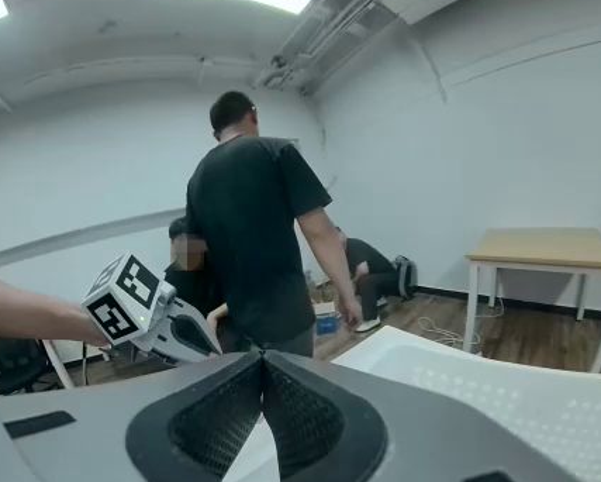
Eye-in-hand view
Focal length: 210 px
The range from the camera to the spot at <420, 120> is 2.05 m.
The scene depth at the spot at <383, 136> is 2.44 m.
The scene depth at the spot at <352, 86> is 2.53 m.
